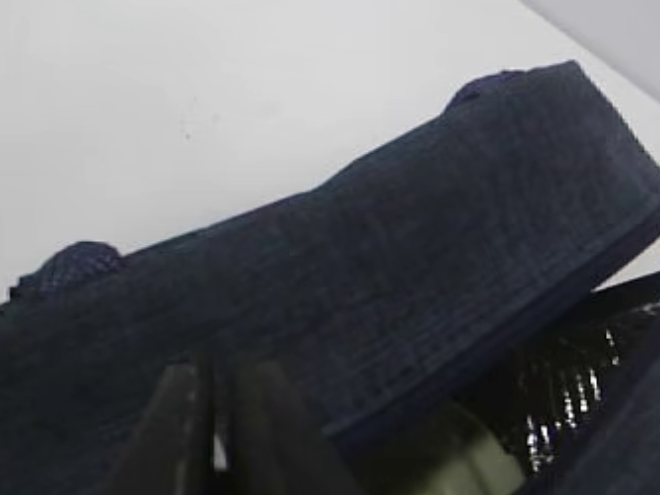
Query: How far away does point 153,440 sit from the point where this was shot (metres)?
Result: 0.095
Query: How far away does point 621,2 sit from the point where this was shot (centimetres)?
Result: 53.0
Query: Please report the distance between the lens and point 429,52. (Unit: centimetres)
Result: 53.8
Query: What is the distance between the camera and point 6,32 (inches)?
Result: 19.5
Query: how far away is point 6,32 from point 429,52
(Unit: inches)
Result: 8.9
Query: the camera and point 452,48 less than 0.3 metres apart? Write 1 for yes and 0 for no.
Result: 0
